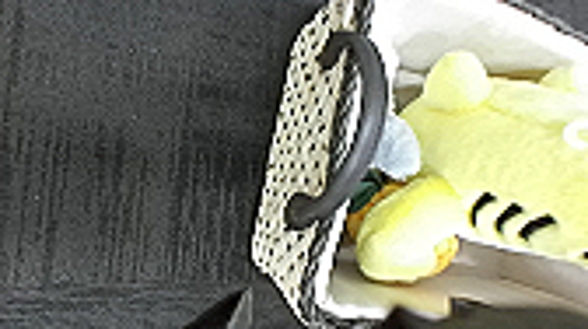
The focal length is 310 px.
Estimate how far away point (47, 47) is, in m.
0.30
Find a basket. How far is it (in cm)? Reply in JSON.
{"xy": [302, 159], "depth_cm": 27.4}
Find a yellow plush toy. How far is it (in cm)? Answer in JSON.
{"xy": [495, 152], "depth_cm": 22.7}
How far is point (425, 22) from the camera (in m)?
0.29
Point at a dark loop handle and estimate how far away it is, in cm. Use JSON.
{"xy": [372, 110], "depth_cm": 16.3}
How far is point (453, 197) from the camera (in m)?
0.25
